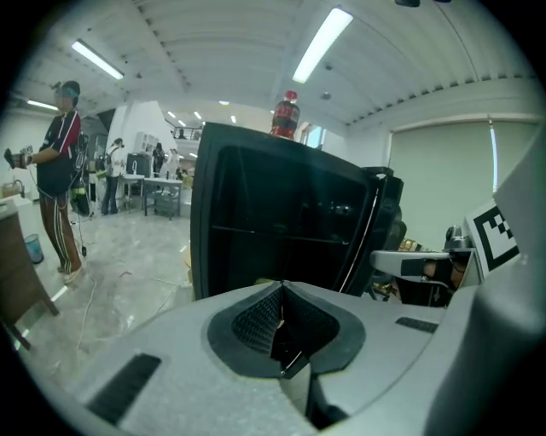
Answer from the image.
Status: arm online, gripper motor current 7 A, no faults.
> What's the camera's distance to the red-labelled bottle at pixel column 288, row 115? Tell me briefly.
Around 0.234 metres.
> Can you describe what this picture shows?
A wide-angle view past a gripper shows a large black boxy appliance with a bottle on top, in a bright white room where people stand in the background.
> How far is pixel column 256, row 329 from where the picture was taken? Tell me briefly.
Depth: 0.072 metres.
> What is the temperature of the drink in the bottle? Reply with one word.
Unknown
> What is the depth separation between pixel column 359, row 291 and pixel column 346, row 148, the farther of the two? Tell me briefly.
Roughly 2.301 metres farther from the camera.
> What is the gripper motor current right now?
It is 7 A.
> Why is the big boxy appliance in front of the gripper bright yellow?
It's black, not yellow.
